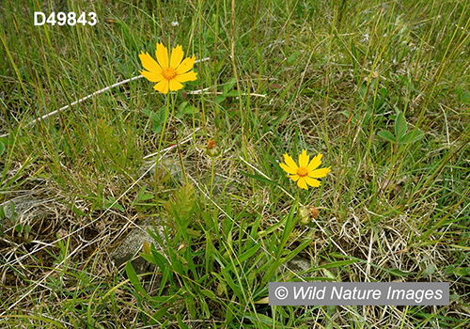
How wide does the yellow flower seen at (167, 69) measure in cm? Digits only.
5
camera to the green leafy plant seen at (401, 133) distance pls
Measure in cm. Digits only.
66
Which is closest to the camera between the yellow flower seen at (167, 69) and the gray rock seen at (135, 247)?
yellow flower
